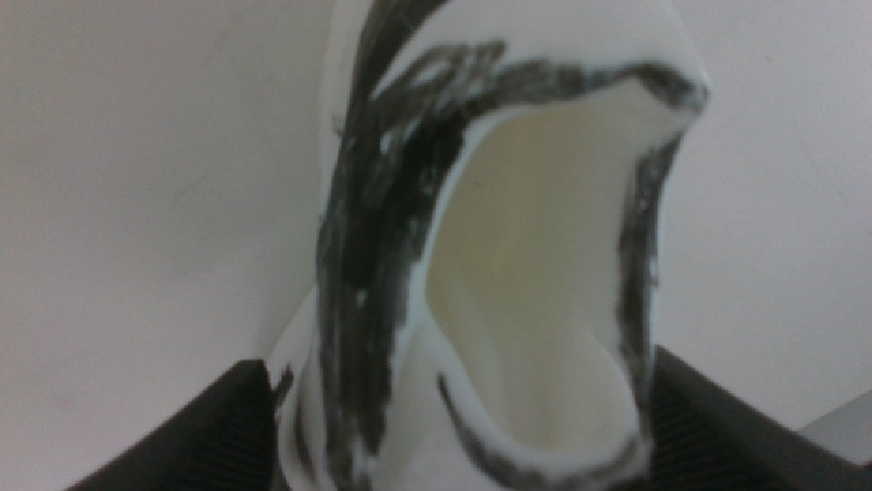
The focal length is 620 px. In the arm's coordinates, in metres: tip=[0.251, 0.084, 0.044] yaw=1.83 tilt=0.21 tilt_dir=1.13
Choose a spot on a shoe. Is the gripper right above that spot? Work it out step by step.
Shoe: pixel (504, 259)
Where the gripper would land: (462, 397)
Error right in the picture ≈ 0.011 m
Error up in the picture ≈ 0.022 m
Picture right, in the arm's axes = (cos(yaw), sin(yaw)) = (cos(1.83), sin(1.83)) = (-0.256, 0.967)
Picture up, in the arm's axes = (-sin(yaw), cos(yaw)) = (-0.967, -0.256)
Move = error right * picture right + error up * picture up = 0.011 * (-0.256, 0.967) + 0.022 * (-0.967, -0.256) = (-0.024, 0.005) m
New position = tip + move = (0.251, 0.084) + (-0.024, 0.005) = (0.227, 0.089) m
Distance to move = sqrt((-0.024)^2 + 0.005^2) = 0.025 m
Lined up (within 0.02 m)? 0.025 >= 0.02, so no
